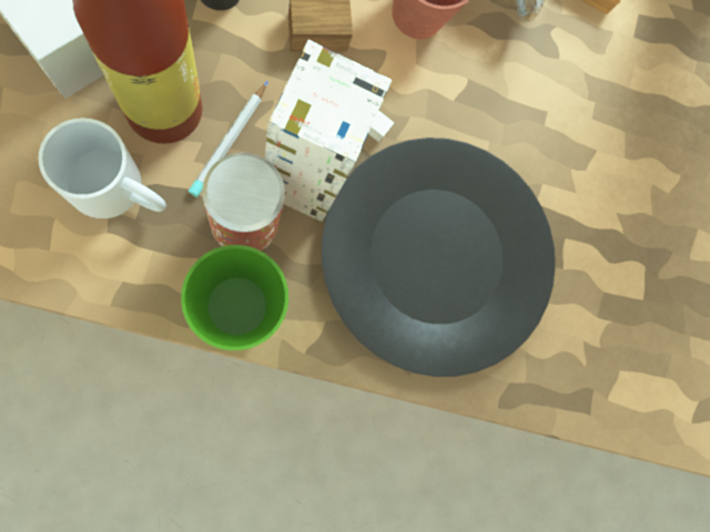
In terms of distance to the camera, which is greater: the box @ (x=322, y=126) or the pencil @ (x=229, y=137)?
pencil
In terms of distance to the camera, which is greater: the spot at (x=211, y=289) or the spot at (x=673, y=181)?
spot at (x=673, y=181)
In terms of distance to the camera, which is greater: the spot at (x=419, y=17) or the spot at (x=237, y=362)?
spot at (x=237, y=362)
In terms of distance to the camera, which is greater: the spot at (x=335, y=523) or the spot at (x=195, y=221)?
spot at (x=335, y=523)
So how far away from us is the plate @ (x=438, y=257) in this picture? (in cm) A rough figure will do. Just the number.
63
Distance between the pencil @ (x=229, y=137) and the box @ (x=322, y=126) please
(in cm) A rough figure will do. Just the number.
20
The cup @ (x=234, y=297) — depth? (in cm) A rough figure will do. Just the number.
59
